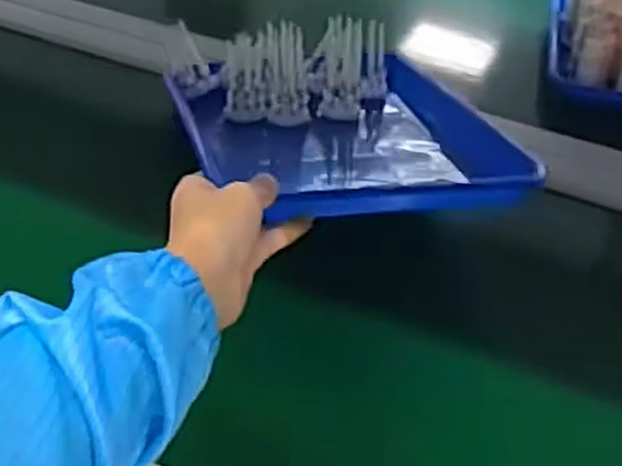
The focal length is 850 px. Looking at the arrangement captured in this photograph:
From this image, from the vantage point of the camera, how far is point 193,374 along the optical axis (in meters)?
0.42

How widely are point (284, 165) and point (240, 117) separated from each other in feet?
0.22

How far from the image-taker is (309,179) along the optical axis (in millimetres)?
799

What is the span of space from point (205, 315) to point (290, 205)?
170 millimetres

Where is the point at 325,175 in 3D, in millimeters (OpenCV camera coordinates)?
(13, -53, 792)

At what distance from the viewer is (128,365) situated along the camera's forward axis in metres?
0.39

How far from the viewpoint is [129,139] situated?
3.870 feet

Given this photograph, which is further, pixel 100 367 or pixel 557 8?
pixel 557 8

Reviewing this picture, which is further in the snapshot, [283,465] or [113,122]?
[113,122]

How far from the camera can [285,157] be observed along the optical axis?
794 millimetres

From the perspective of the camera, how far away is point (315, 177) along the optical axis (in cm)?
79.6

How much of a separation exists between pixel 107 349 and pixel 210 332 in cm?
7.2

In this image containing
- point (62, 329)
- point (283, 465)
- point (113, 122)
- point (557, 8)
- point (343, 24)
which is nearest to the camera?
point (62, 329)

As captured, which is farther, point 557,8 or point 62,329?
point 557,8

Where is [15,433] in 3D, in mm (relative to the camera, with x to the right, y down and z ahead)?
(-109, 74, 317)

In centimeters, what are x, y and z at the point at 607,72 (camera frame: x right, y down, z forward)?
(29.4, -16.0, 85.6)

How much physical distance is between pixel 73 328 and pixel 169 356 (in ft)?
0.15

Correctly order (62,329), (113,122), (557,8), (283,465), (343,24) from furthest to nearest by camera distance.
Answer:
1. (113,122)
2. (557,8)
3. (343,24)
4. (283,465)
5. (62,329)

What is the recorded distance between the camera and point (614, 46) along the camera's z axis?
847 mm

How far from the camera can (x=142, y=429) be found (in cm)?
40.4

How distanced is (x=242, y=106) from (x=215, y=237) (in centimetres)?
30.5

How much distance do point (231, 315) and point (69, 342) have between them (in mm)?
126

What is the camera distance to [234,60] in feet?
2.45
